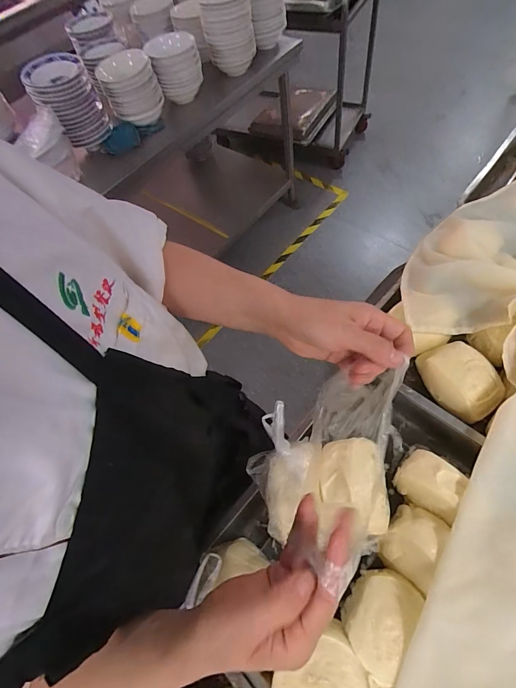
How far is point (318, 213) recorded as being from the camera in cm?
213.7

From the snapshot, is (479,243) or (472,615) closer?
(472,615)

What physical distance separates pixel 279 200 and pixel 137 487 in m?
2.242

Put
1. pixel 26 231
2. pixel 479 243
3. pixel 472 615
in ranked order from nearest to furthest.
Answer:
pixel 26 231 < pixel 472 615 < pixel 479 243

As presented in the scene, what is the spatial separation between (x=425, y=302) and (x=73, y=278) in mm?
491

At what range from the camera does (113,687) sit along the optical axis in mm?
274

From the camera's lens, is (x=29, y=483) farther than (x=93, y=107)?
No

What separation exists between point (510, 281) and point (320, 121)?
237.3 centimetres

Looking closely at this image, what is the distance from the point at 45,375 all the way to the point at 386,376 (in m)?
0.306

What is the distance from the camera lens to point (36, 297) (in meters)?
0.227

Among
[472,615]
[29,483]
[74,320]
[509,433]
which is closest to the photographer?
[29,483]

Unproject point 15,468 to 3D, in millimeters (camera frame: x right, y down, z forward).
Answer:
(-133, 68, 196)

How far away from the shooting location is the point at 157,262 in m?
0.362

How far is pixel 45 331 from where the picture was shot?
22.6cm

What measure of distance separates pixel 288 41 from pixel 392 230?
104.2 cm

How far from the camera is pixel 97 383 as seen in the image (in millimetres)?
260

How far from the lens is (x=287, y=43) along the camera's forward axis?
145.6cm

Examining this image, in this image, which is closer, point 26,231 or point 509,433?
point 26,231

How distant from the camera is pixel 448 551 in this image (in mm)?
379

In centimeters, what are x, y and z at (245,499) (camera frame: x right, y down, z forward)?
(-1.6, 20.6, 45.7)

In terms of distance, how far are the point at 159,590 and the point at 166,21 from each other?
1.826m

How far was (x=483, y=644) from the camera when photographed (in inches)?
13.24

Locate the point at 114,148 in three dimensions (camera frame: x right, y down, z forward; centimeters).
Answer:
(-50.1, -68.5, 122.0)
